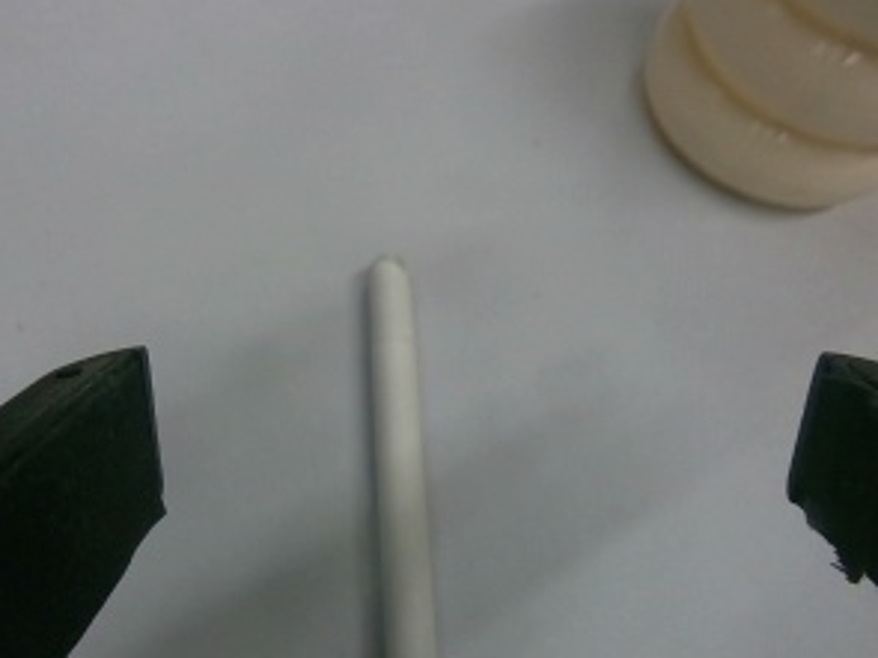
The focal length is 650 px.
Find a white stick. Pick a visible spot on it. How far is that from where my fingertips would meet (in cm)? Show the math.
Where the fingertips would meet: pixel (472, 385), depth ≈ 11.2 cm
White stick: pixel (400, 483), depth ≈ 17.1 cm
Ahead = object depth − fingertip depth = 17.1 − 11.2 = 5.9 cm
Right of the fingertips ≈ -1.3 cm
Down from the fingertips ≈ 3.0 cm
Distance = √(ahead² + right² + down²) = √(5.9² + (-1.3)² + 3.0²) = 6.7 cm
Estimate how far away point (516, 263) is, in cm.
21.2
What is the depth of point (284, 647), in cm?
15.8
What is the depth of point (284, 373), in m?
0.19
